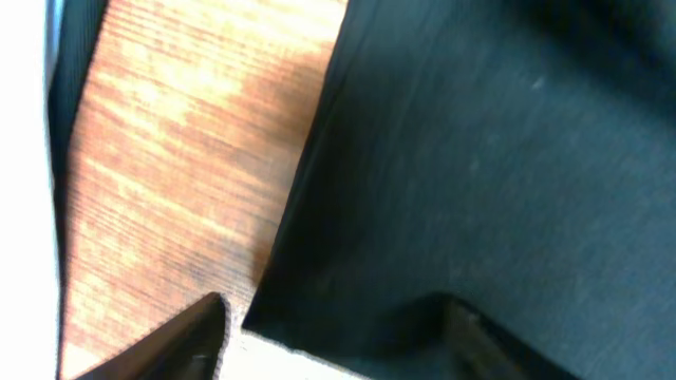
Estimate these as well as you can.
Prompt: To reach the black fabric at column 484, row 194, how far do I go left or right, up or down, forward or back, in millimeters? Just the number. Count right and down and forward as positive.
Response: 42, -28, 17

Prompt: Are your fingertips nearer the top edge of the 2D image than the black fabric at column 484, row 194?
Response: no

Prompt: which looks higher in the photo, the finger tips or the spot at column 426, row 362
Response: the finger tips

